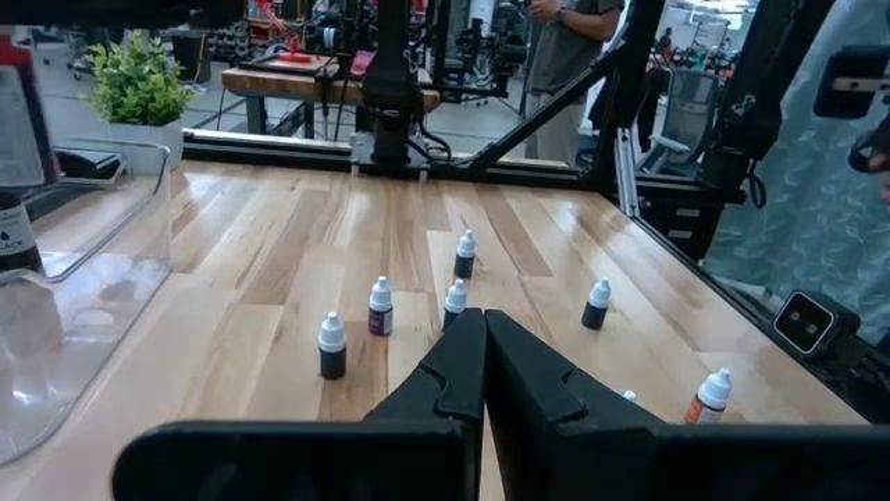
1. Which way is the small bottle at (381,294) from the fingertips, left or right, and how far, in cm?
6.3 left
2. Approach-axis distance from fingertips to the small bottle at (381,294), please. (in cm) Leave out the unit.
22.4
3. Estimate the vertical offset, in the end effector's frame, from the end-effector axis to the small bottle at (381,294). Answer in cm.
9.3 down
